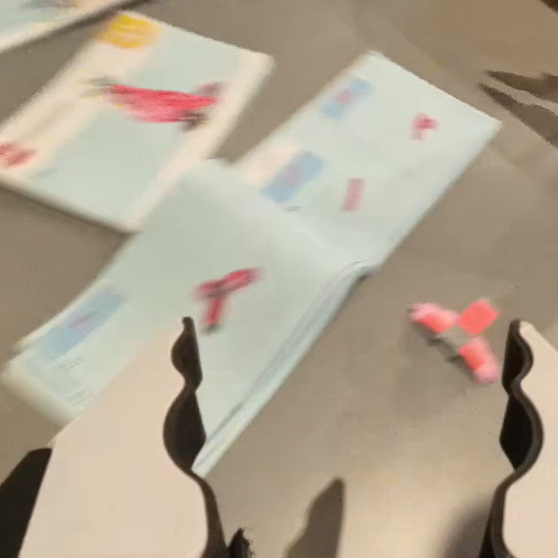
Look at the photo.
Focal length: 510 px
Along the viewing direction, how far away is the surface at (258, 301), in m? roughly 0.32 m
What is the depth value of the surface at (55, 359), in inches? roughly 12 in
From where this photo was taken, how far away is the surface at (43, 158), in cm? roughly 39 cm
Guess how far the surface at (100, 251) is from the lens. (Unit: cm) roughly 36 cm
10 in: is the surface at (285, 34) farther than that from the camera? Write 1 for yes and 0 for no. 1
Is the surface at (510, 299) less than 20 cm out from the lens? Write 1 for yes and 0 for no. 0
